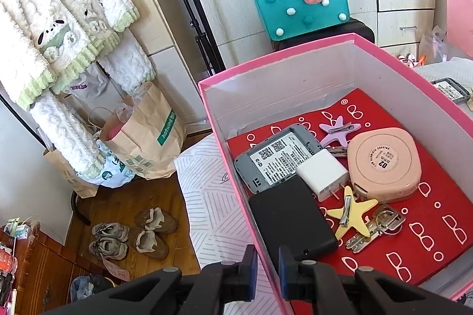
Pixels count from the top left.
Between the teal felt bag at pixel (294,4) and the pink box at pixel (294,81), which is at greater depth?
teal felt bag
